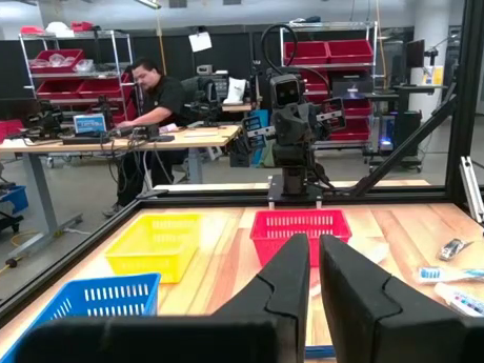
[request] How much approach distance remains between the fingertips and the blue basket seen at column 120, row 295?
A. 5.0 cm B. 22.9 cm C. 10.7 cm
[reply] B.
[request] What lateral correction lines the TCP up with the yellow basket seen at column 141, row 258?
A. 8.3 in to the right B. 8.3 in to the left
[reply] B.
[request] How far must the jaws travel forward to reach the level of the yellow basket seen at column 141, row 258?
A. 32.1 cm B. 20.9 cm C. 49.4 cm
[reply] A.
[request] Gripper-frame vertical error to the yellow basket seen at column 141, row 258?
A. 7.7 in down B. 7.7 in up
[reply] A.
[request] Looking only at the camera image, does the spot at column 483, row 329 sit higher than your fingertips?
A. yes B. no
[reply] B.
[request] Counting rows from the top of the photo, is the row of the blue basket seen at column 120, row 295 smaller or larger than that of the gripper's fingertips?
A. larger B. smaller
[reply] A.
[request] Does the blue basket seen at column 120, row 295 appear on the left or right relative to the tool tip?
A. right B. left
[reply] B.
